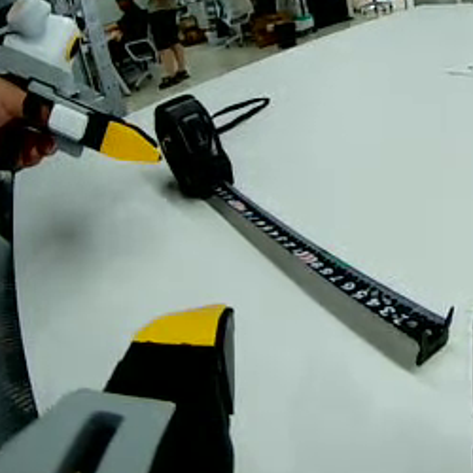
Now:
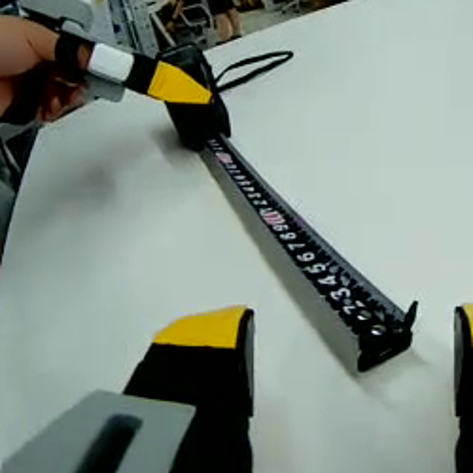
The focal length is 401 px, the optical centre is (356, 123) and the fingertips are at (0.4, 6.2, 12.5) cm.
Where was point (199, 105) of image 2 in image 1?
[202, 157]
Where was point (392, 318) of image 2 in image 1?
[433, 323]
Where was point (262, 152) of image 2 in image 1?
[270, 197]
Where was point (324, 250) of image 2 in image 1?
[362, 279]
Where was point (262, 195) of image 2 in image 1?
[288, 238]
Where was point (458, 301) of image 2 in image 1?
out of view
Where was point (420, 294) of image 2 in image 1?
[451, 302]
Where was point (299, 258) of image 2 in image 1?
[343, 287]
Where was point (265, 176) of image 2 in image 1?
[285, 221]
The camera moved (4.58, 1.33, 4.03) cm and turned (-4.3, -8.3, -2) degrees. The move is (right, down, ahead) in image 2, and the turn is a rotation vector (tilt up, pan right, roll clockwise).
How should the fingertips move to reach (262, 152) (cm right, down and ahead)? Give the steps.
In image 1: (270, 197)
Lens distortion: small
Corrected for the turn = (270, 197) rotated by (4.3, 8.3, 2) degrees = (328, 163)
Shift in x = 328 - 262 = 66 px
Pixels from centre = 328 - 356 = -28 px
Depth = (focal length × move right - pixels from centre × move ahead) / shift = (401 × 4.58 - (-28) × 4.03) / 66 = (1836.58 - (-112.84)) / 66 = 1949.42 / 66 = 29.5 cm
Right of the camera ≈ -7.1 cm
Down from the camera ≈ 2.2 cm
Offset = (right, down, depth) - fingertips = (-7.1, 2.2, 29.5) - (0.4, 6.2, 12.5) = (-7.5, -4.0, 17.0) cm
Between the fingers? no
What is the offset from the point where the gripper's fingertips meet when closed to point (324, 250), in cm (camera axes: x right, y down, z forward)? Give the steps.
In image 1: (362, 279)
Lens distortion: small
Corrected for the turn = (362, 279) rotated by (4.3, 8.3, 2) degrees = (415, 248)
Shift in x = 415 - 324 = 91 px
Pixels from centre = 415 - 356 = 59 px
Depth = (focal length × move right - pixels from centre × move ahead) / shift = (401 × 4.58 - 59 × 4.03) / 91 = (1836.58 - 237.77) / 91 = 1598.81 / 91 = 17.6 cm
Right of the camera ≈ -1.4 cm
Down from the camera ≈ 5.8 cm
Offset = (right, down, depth) - fingertips = (-1.4, 5.8, 17.6) - (0.4, 6.2, 12.5) = (-1.8, -0.4, 5.1) cm
Between the fingers? no
